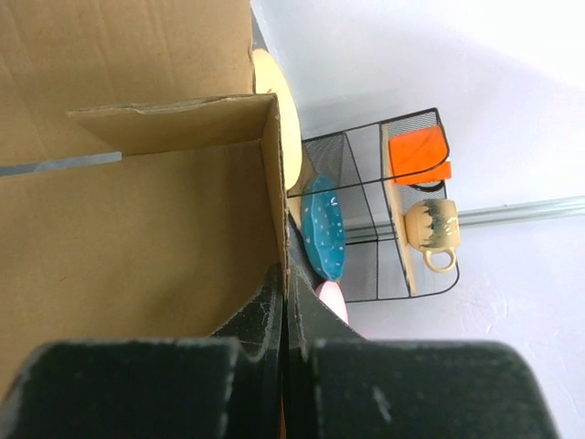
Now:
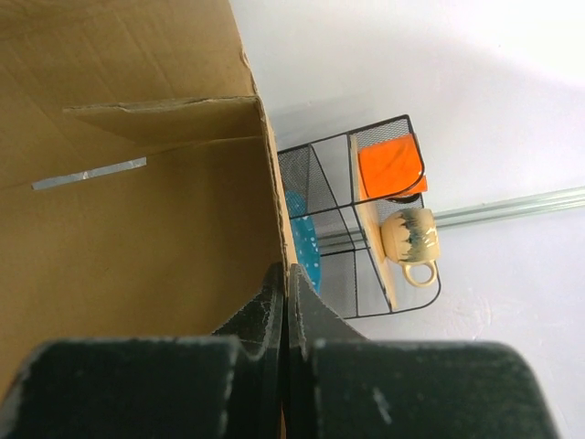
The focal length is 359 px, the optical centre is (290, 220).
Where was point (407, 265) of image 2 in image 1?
[427, 251]
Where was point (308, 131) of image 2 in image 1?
[342, 123]
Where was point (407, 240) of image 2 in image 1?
[429, 226]
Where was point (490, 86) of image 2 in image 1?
[515, 87]
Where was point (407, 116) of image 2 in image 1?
[435, 109]
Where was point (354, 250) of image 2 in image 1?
[377, 241]
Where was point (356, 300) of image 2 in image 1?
[377, 283]
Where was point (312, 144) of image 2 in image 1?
[346, 132]
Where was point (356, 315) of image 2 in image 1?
[376, 297]
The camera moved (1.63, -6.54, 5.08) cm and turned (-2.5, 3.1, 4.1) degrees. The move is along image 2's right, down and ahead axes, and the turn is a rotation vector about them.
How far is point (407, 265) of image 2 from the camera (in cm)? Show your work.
Same point in image 1: (427, 251)
Lens distortion: small
Without the rotation = (427, 251) rotated by (2.5, -3.1, -4.1) degrees = (406, 226)
Disparity in y = 226 − 265 = -39 px
Pixels from centre = 226 − 220 = 6 px
Depth = (focal length × move down − pixels from centre × move ahead) ÷ disparity = (359 × (-6.54) − 6 × 5.08) ÷ (-39) = (-2347.86 − 30.48) ÷ (-39) = -2378.34 ÷ (-39) = 61.0 cm
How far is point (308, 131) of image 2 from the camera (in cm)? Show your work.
Same point in image 1: (342, 123)
Lens distortion: small
Without the rotation = (342, 123) rotated by (2.5, -3.1, -4.1) degrees = (315, 104)
Disparity in y = 104 − 131 = -27 px
Pixels from centre = 104 − 220 = -116 px
Depth = (focal length × move down − pixels from centre × move ahead) ÷ disparity = (359 × (-6.54) − (-116) × 5.08) ÷ (-27) = (-2347.86 − (-589.28)) ÷ (-27) = -1758.58 ÷ (-27) = 65.1 cm
